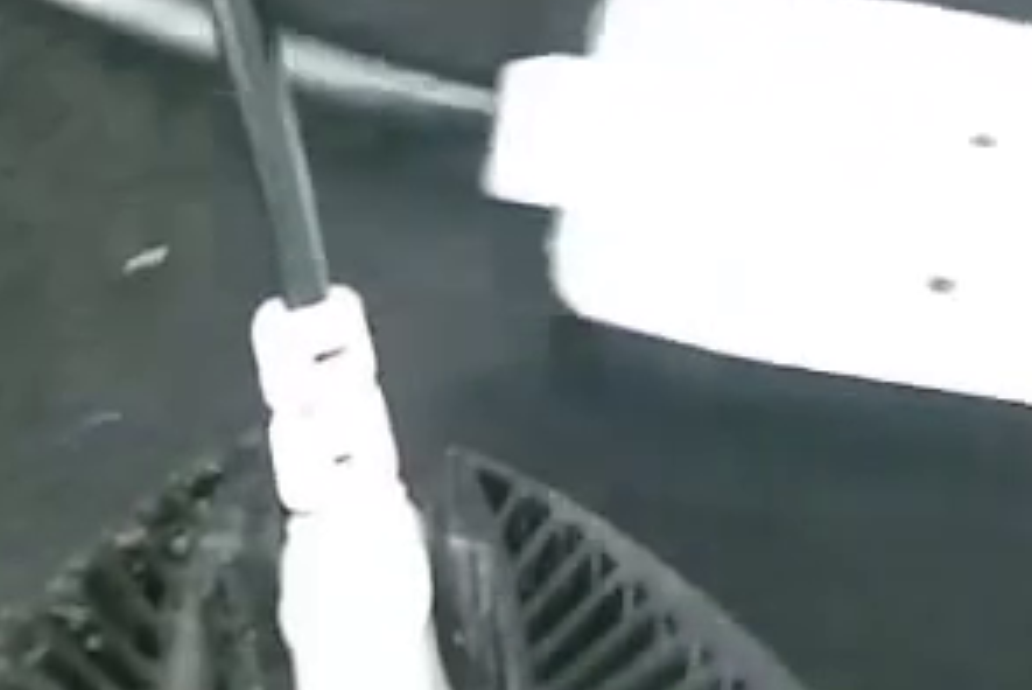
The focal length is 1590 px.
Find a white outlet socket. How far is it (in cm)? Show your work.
Pixel: (792, 176)
Endpoints: (834, 372), (901, 3)
Apparent size = sqrt((901 - 834)**2 + (372 - 3)**2) = 375 px
Real size ~ 3.0 cm
Distance = focal length * real size / apparent size = 1590 * 3.0 / 375 = 12.7 cm
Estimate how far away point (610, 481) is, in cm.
15.2
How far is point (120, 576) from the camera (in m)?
0.112
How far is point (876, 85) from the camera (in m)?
0.126
